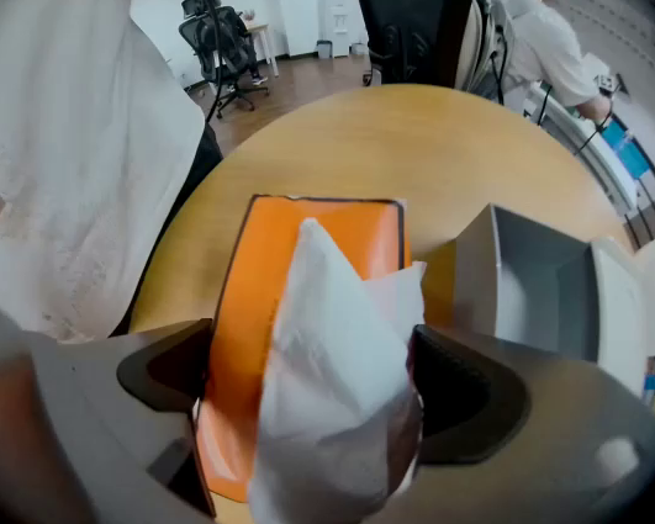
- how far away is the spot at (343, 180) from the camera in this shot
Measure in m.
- 0.165 metres.
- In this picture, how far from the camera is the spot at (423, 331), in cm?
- 9.2 centimetres.
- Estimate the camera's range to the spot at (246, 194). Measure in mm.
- 168 millimetres.
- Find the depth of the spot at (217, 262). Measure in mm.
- 151 millimetres.
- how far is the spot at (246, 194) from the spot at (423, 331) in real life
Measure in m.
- 0.184 metres.
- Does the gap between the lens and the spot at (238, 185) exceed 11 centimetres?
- Yes.
